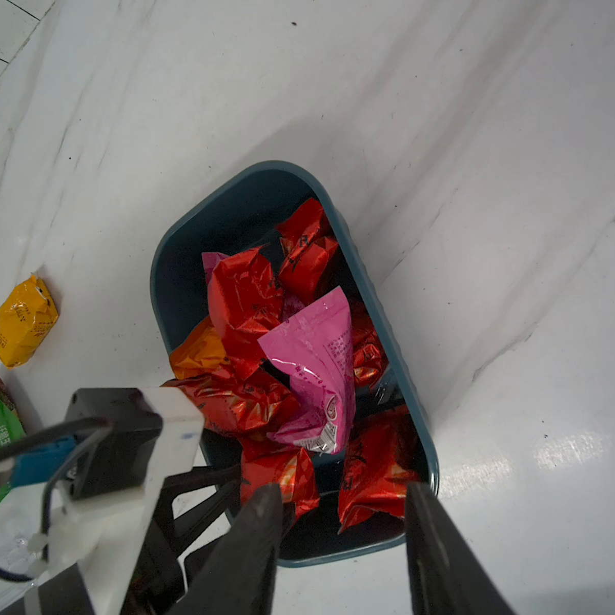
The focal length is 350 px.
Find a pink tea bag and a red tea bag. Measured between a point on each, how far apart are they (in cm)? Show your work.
Pink tea bag: pixel (306, 347), depth ≈ 19.2 cm
Red tea bag: pixel (377, 472), depth ≈ 20.4 cm
Offset across the image ≈ 8.2 cm
Depth offset = 20.4 − 19.2 = 1.2 cm
Total distance = √(offset across the image² + depth offset²) = √(8.2² + 1.2²) = 8.3 cm
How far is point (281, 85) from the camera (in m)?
0.286
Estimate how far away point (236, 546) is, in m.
0.071
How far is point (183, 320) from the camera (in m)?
0.274
